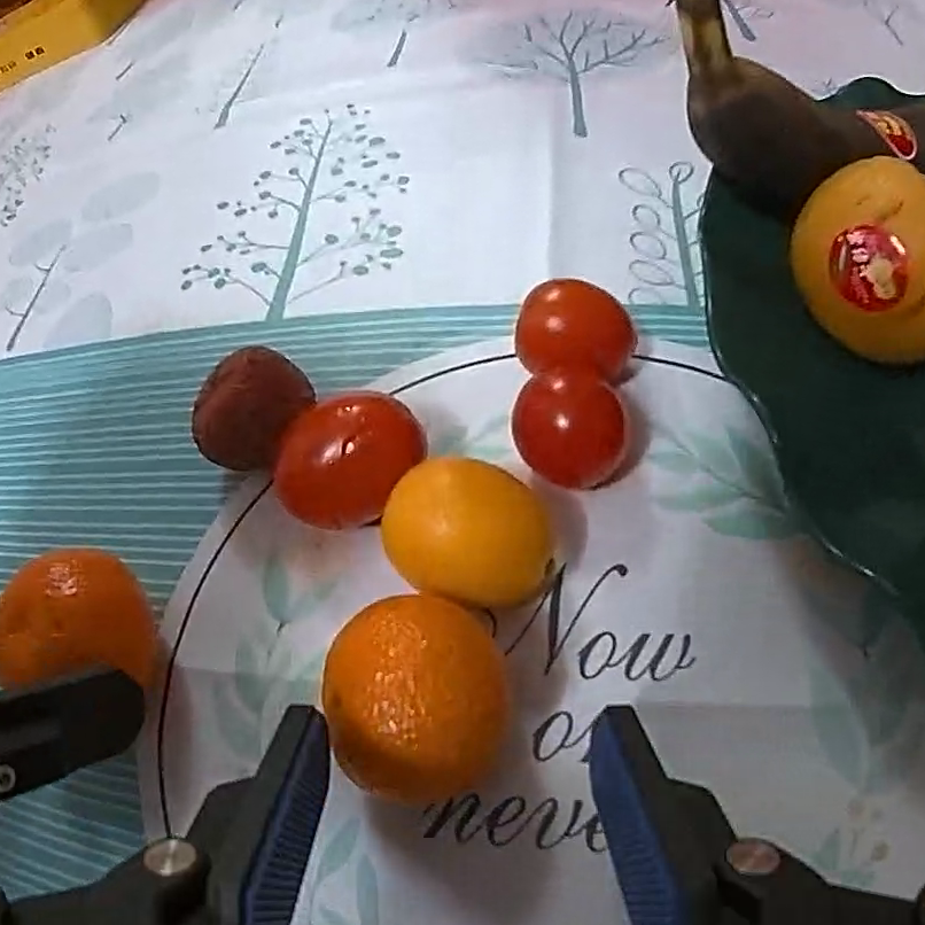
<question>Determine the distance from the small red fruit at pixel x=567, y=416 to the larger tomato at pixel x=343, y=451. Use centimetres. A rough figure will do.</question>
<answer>5 centimetres</answer>
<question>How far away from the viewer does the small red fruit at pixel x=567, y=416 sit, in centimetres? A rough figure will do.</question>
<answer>15 centimetres</answer>
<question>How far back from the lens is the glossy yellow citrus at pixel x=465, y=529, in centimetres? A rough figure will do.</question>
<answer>14 centimetres</answer>
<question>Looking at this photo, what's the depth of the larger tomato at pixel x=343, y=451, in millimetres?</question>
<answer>152 millimetres</answer>
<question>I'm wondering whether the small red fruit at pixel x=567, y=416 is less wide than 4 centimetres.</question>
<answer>yes</answer>
